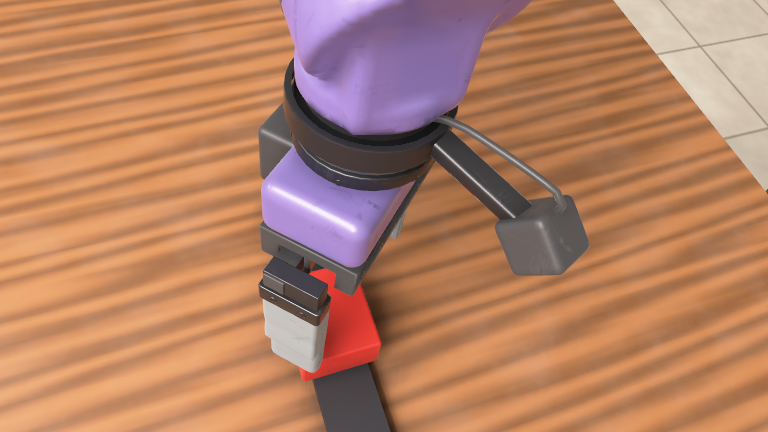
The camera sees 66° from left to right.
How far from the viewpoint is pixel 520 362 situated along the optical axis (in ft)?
1.337

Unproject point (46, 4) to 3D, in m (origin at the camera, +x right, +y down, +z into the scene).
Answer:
(-0.310, -0.194, 0.545)

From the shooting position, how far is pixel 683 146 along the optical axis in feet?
1.752

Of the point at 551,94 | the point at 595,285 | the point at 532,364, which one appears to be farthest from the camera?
the point at 551,94

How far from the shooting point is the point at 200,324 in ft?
1.306

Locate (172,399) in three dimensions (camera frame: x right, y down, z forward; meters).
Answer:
(-0.132, 0.115, 0.370)

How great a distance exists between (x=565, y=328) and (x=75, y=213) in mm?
365

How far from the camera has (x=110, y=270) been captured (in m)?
0.412

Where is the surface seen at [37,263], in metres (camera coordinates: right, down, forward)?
(-0.239, 0.033, 0.409)

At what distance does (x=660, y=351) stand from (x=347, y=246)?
29.5 cm

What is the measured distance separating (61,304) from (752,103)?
6.647ft

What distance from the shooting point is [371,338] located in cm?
36.1

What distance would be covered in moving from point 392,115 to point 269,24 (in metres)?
0.402

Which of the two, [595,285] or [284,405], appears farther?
[595,285]

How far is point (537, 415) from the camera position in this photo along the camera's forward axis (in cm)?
38.9

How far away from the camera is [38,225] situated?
424 mm

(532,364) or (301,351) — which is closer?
(301,351)

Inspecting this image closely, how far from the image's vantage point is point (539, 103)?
54.4cm

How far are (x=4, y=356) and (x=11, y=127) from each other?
19.2 cm

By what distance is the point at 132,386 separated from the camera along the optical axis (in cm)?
37.2

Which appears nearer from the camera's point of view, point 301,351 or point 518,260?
point 518,260

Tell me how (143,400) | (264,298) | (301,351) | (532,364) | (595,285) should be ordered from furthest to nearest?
(595,285)
(532,364)
(143,400)
(301,351)
(264,298)

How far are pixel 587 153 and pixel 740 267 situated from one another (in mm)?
149
